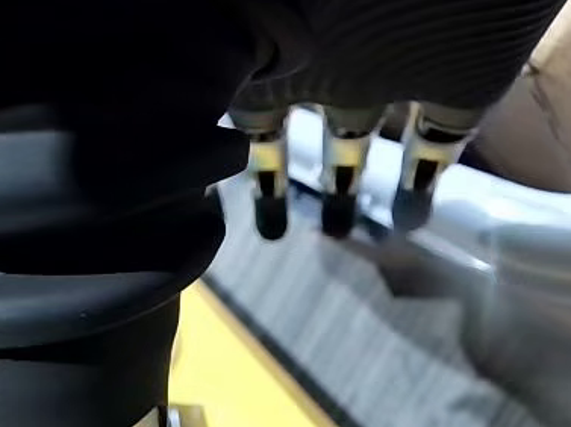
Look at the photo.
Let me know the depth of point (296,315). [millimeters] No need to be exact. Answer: 746 millimeters
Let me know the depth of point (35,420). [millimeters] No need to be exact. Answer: 58 millimeters
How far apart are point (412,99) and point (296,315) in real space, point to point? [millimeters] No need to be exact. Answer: 680 millimeters
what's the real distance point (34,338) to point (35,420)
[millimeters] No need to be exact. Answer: 16 millimeters
